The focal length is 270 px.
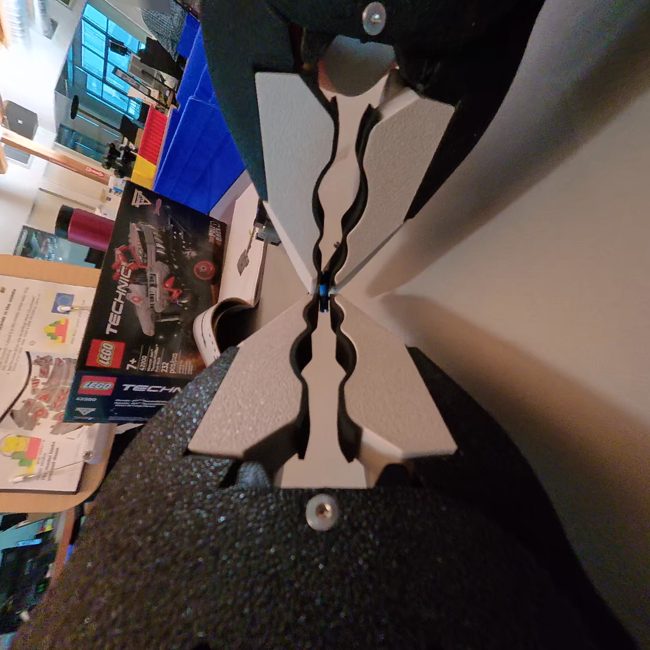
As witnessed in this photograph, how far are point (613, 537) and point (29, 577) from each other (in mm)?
2031

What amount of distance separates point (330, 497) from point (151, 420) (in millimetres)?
50

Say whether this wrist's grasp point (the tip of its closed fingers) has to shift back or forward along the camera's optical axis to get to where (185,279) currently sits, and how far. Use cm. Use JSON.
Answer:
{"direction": "forward", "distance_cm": 23.4}

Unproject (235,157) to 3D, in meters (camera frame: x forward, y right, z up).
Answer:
(0.418, -0.138, 0.257)

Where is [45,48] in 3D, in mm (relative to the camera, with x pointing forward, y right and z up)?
(4740, -4851, 4810)

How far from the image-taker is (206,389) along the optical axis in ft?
0.262

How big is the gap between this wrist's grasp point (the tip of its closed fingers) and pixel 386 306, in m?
0.041

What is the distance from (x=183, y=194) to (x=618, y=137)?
58.6 centimetres

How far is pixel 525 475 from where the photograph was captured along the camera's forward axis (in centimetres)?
6.0

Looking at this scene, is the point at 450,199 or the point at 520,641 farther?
the point at 450,199

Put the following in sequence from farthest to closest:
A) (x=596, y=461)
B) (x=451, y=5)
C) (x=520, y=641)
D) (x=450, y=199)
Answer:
(x=450, y=199)
(x=596, y=461)
(x=451, y=5)
(x=520, y=641)

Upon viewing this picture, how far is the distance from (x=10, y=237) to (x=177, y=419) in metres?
7.652

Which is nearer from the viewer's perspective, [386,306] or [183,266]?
[386,306]

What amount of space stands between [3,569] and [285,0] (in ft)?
8.457

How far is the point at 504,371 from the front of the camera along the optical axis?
114 millimetres

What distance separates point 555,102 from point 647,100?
0.104 feet

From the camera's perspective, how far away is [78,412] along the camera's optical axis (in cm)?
32.0

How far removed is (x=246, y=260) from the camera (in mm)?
351

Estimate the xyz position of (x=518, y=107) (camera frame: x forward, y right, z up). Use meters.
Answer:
(0.132, 0.093, 0.105)

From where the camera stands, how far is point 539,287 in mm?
111

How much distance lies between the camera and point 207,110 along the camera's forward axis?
1.108ft

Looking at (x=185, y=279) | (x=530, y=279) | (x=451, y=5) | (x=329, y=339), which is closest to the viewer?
(x=451, y=5)

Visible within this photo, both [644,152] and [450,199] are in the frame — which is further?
[450,199]

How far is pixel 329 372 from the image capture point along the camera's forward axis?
196mm

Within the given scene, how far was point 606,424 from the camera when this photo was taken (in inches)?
3.52

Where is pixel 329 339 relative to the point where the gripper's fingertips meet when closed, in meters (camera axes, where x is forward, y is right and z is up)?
(0.050, 0.003, -0.025)

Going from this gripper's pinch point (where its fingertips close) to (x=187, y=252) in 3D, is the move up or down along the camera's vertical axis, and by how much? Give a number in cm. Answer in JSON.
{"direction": "up", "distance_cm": 9.2}
